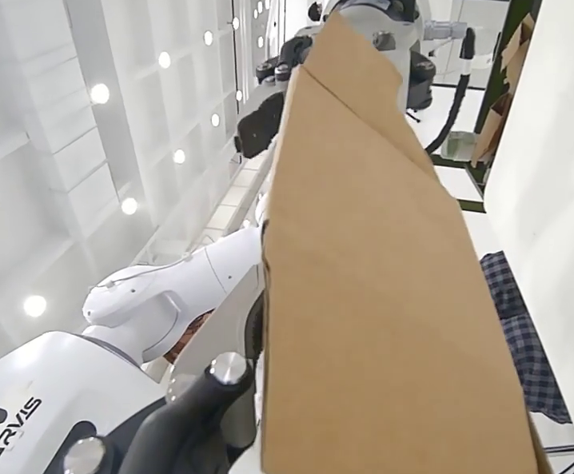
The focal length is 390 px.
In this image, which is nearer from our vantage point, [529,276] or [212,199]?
[529,276]

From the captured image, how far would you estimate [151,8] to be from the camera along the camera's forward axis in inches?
180.90

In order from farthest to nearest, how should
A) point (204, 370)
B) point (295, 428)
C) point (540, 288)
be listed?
point (540, 288), point (204, 370), point (295, 428)

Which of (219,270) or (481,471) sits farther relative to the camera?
(219,270)

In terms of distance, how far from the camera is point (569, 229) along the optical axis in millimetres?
354

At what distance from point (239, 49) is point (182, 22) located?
1.313 m

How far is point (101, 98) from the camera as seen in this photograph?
14.449ft

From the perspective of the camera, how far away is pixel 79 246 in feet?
14.353

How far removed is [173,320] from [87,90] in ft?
15.111

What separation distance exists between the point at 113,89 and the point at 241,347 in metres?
4.950

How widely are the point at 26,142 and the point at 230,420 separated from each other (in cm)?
469.2

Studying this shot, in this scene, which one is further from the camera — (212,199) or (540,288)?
(212,199)

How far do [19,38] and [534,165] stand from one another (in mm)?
4397

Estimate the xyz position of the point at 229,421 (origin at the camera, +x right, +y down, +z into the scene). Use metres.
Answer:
(-0.012, 0.038, 0.078)

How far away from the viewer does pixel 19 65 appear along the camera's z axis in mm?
3473

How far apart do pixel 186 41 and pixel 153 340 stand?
5661mm

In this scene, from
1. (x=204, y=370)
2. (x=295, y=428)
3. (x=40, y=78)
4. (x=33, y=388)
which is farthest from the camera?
(x=40, y=78)

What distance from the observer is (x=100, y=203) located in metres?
4.546

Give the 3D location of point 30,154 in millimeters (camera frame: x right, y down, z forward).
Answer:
(-2605, -857, 3890)

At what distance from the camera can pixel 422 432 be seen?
0.067 meters

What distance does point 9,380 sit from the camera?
36.9 cm

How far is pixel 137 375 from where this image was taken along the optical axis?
42.4 centimetres

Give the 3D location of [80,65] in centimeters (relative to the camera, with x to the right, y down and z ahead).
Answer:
(-220.9, -185.2, 411.9)
